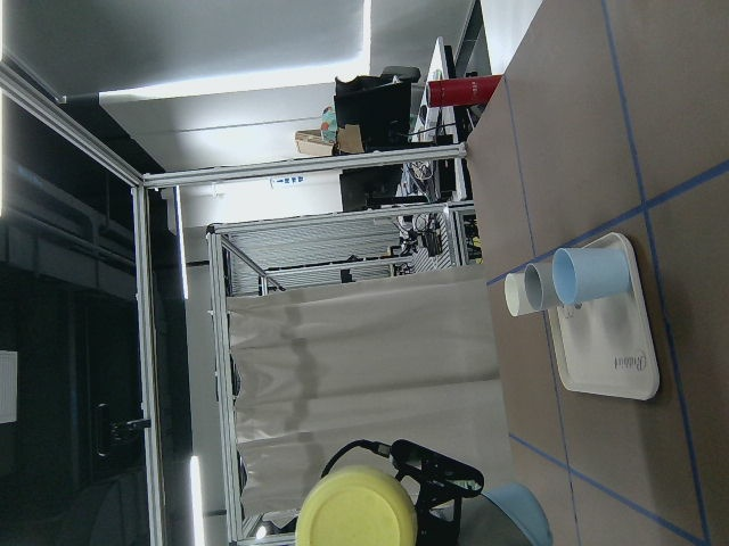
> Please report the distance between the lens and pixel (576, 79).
Roughly 30.7 in from the viewpoint.
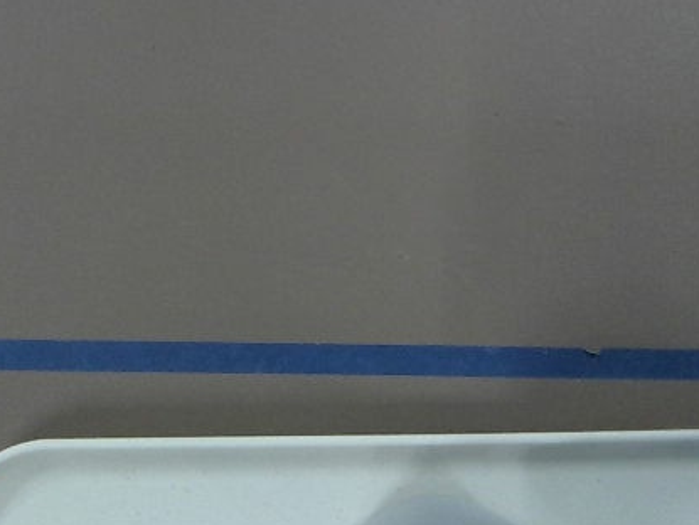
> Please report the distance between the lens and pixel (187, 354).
Roughly 10.0 in from the viewpoint.
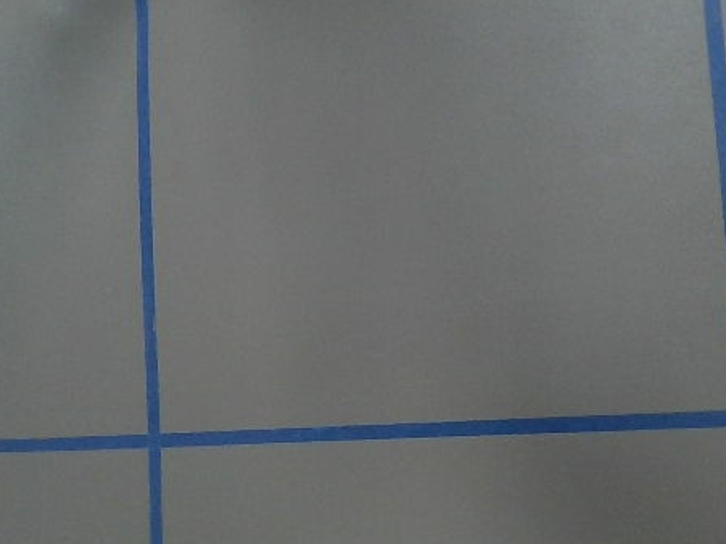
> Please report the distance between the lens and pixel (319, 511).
Roughly 19.4 in from the viewpoint.
